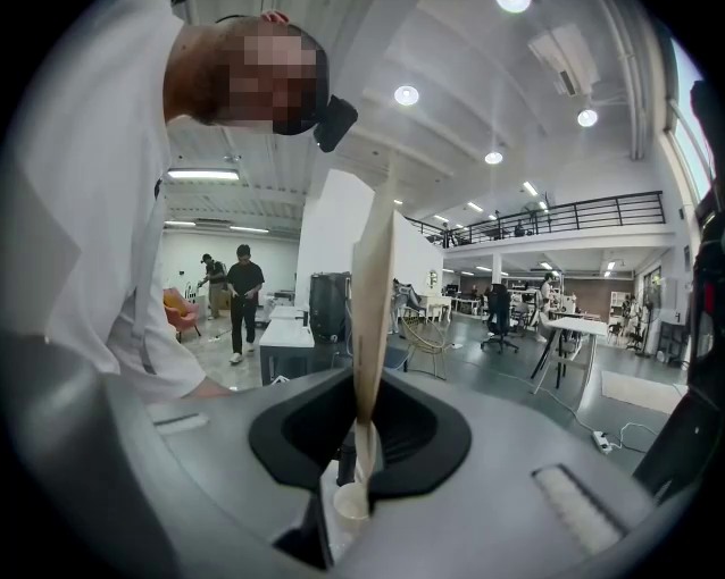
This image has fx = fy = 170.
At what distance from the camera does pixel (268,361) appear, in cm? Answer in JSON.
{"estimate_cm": 114.4}
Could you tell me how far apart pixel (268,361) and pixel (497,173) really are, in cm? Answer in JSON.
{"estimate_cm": 813.3}
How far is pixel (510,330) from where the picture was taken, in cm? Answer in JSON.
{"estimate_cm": 224.5}
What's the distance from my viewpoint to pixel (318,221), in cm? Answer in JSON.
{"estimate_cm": 283.3}
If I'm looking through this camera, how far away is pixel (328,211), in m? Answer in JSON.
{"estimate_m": 3.366}
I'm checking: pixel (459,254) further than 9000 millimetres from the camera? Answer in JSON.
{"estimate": false}
